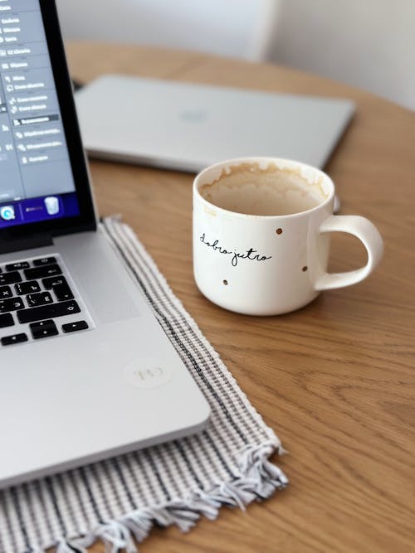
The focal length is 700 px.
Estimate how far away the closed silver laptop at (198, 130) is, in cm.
90.2
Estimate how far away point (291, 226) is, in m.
0.57
